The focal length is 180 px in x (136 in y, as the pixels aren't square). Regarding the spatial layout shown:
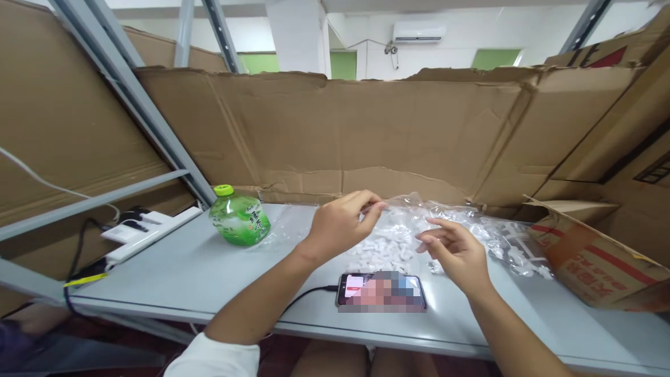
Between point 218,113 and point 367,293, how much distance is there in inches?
25.38

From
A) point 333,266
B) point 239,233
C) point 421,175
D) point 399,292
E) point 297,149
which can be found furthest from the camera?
point 297,149

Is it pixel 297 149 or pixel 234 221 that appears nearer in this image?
pixel 234 221

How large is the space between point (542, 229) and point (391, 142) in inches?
18.03

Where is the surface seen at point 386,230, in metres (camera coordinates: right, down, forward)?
(0.134, 0.145, 0.450)

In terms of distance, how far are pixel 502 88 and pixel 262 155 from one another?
0.626 m

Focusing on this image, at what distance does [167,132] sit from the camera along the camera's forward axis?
0.544 meters

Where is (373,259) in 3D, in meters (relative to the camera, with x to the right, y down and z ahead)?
(0.082, 0.200, 0.369)

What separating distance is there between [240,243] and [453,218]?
539 millimetres

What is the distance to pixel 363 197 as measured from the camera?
216 mm

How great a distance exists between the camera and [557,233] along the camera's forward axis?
33.4cm

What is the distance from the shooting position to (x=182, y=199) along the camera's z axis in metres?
0.682

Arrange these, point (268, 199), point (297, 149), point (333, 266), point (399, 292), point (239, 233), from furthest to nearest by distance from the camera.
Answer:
point (268, 199), point (297, 149), point (239, 233), point (333, 266), point (399, 292)

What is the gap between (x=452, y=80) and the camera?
350 millimetres

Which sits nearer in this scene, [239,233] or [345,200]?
[345,200]

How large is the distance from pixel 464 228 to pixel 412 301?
8.21 inches

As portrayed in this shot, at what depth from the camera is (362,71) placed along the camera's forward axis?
2.910 metres

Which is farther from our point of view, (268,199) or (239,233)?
(268,199)

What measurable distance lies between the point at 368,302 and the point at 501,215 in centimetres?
54.6

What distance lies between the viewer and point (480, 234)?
0.393m

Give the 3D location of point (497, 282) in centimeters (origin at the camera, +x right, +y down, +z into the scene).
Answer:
(34.2, 26.3, 33.2)

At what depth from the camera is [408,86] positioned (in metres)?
0.380

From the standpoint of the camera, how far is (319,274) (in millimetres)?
371
